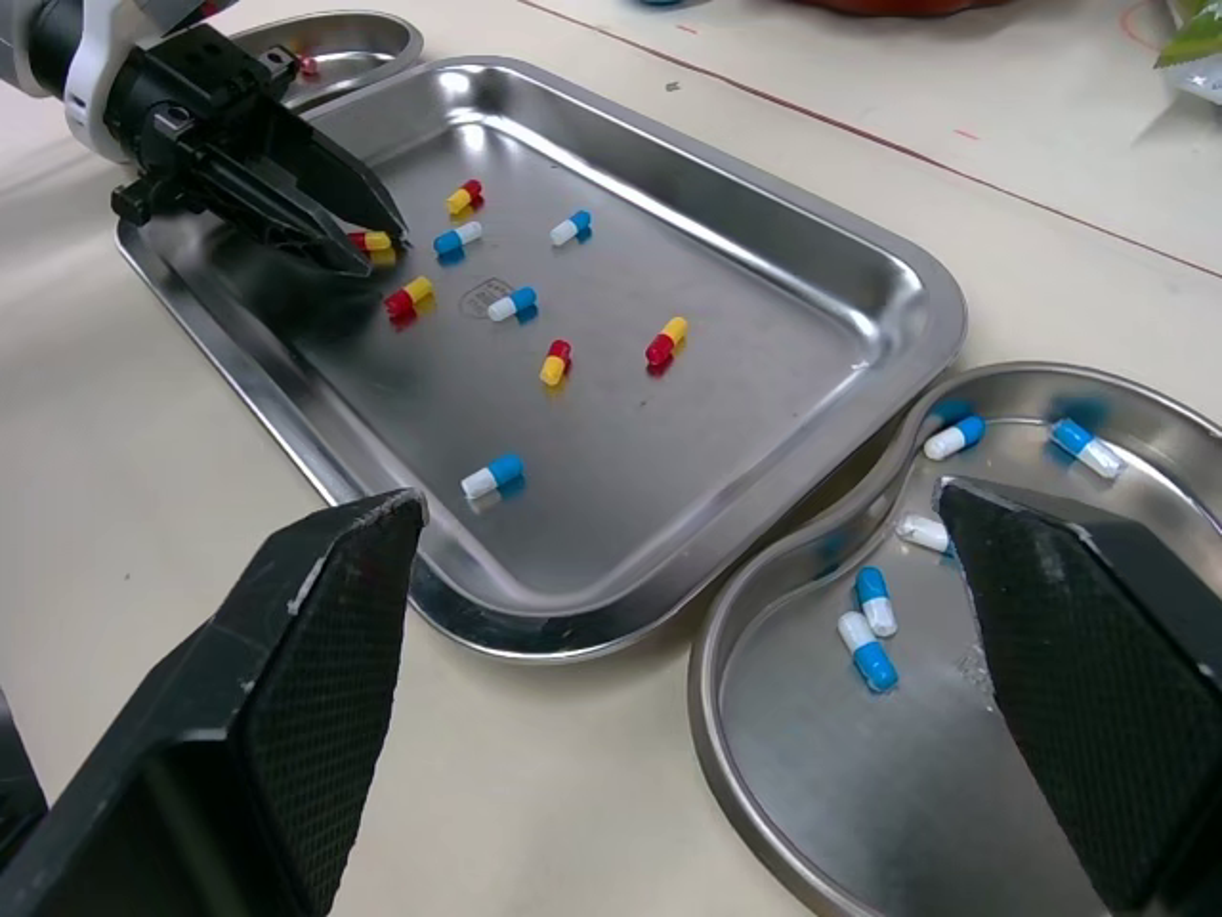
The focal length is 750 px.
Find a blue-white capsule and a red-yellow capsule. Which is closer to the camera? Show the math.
Blue-white capsule: at (965, 434), depth ≈ 22.6 cm
Red-yellow capsule: at (401, 304), depth ≈ 29.1 cm
Comparison: 22.6 < 29.1
Answer: blue-white capsule
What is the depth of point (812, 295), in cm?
28.2
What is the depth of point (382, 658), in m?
0.084
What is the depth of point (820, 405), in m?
0.247
